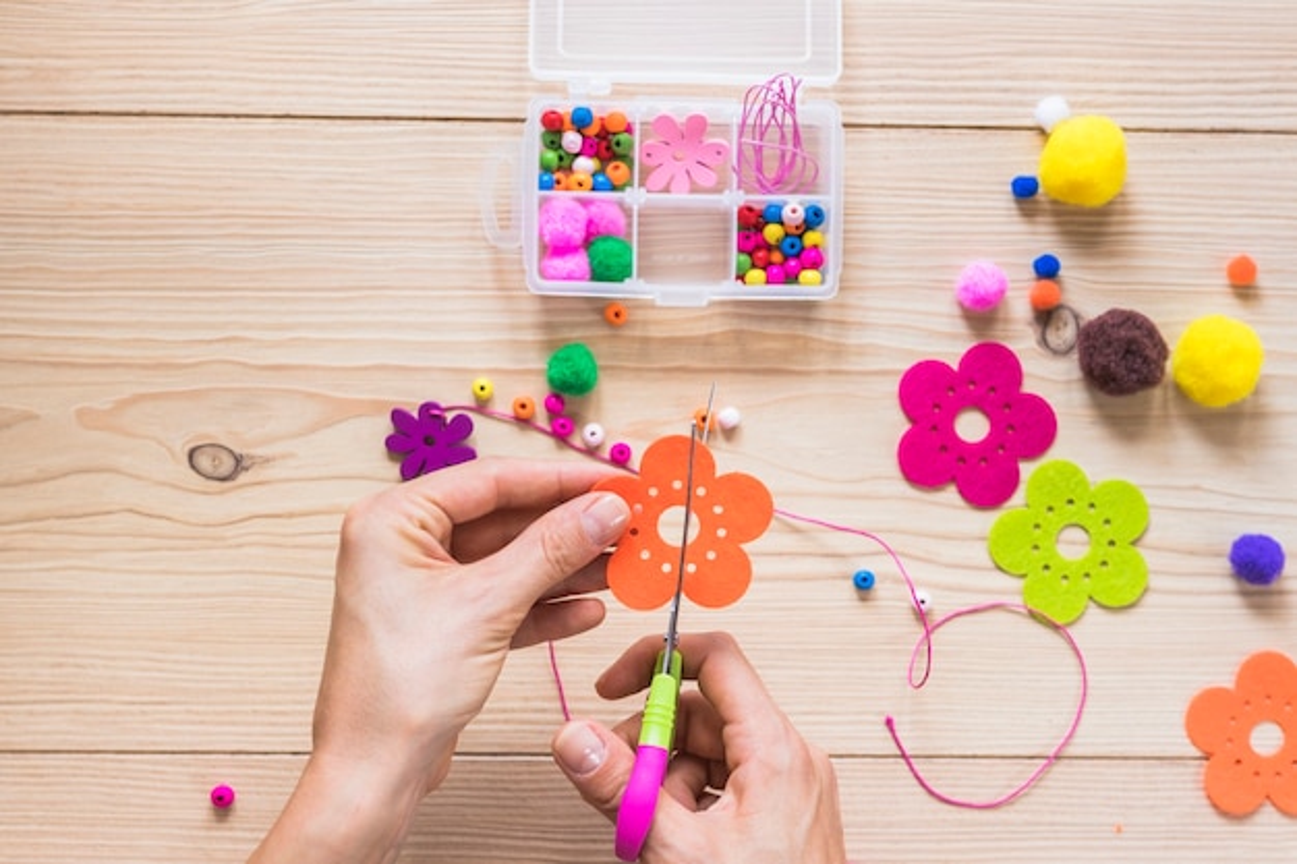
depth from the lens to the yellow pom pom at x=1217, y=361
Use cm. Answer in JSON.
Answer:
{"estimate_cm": 69.0}
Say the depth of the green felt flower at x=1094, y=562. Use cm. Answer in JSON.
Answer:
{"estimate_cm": 70.1}
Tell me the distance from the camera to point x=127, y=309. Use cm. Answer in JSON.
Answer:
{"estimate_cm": 69.9}
